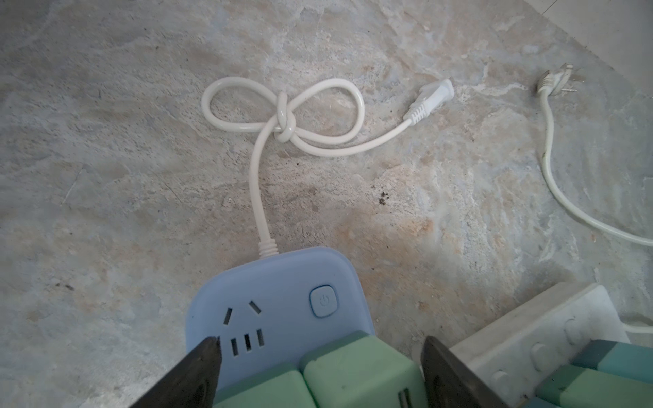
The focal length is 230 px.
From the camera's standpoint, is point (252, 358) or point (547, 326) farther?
point (547, 326)

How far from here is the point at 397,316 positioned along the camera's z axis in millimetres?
173

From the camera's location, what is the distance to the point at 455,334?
0.18m

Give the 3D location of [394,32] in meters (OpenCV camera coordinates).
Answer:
(0.084, -0.185, 0.246)

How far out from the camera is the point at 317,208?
176mm

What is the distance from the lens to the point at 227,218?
6.20 inches

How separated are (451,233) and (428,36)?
21.2cm

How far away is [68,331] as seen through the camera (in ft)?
0.41

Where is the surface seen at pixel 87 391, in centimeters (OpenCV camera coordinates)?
(-12.1, 8.6, 12.0)

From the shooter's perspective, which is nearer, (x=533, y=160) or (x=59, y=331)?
(x=59, y=331)

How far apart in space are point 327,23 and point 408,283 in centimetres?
23.8

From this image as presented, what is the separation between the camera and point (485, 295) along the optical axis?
0.651ft

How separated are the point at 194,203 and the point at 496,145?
0.976ft

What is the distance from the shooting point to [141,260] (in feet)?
0.46

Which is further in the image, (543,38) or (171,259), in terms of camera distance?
(543,38)

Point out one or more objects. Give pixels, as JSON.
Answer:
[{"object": "small white cord plug", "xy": [432, 97]}, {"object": "knotted white cord", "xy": [283, 116]}]

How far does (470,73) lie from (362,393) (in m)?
0.32

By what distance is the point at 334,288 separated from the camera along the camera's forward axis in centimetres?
12.1
